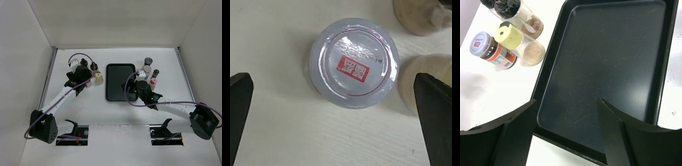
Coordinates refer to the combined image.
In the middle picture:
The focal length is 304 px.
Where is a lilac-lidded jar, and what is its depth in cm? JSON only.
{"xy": [353, 63], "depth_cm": 20.2}
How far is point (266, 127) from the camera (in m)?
0.280
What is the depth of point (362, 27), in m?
0.206
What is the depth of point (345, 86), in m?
0.200
